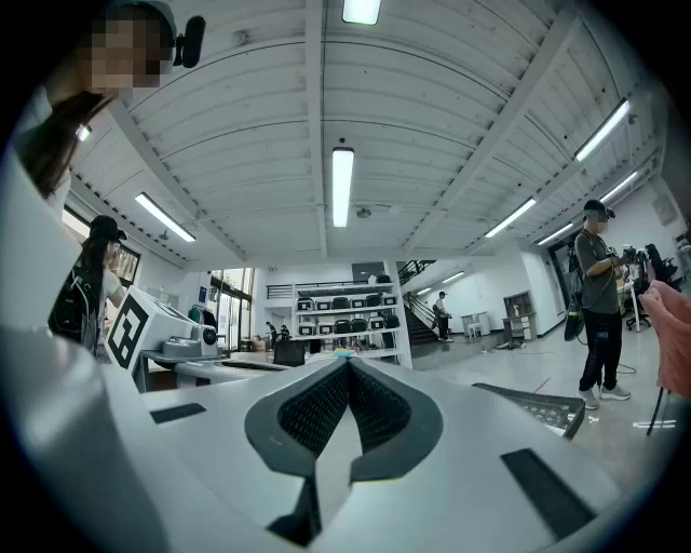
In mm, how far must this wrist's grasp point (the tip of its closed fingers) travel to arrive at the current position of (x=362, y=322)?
3046

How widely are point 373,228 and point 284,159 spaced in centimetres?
206.0

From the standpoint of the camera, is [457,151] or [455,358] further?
[455,358]

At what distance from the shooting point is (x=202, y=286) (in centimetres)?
414.3

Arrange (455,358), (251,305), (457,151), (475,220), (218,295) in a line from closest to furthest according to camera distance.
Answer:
(457,151)
(475,220)
(455,358)
(218,295)
(251,305)

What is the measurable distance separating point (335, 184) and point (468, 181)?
1848mm

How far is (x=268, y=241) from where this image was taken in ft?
10.770

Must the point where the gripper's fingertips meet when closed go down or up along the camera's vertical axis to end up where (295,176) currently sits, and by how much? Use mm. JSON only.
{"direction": "up", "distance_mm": 1372}

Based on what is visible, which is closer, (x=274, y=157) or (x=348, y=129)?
(x=348, y=129)

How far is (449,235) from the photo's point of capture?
3.565m

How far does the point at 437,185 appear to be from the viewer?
2.153 metres

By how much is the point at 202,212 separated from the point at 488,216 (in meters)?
5.530

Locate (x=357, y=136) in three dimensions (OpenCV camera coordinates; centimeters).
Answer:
(10.7, -156.0, 148.7)

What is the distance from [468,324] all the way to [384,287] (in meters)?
4.066

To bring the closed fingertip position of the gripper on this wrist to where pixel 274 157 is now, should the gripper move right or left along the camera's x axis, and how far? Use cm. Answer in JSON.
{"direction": "left", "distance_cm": 86.7}

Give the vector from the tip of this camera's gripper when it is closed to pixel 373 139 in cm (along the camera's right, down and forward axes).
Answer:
(28.9, -161.3, 142.2)

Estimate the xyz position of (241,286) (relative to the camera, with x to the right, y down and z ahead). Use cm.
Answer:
(-497.7, 48.0, 678.1)

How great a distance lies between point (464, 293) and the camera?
533.0 centimetres

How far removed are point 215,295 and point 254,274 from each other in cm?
238.3

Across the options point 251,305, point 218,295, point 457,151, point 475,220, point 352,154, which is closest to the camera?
point 352,154

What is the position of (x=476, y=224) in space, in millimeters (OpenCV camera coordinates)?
(2929, -1196, 3062)

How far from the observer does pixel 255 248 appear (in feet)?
11.511

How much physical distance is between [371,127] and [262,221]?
2.304m

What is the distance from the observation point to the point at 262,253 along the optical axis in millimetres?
3723

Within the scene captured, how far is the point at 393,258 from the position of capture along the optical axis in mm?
3921

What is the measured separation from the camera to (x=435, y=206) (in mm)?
2520

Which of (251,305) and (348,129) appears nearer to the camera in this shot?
(348,129)
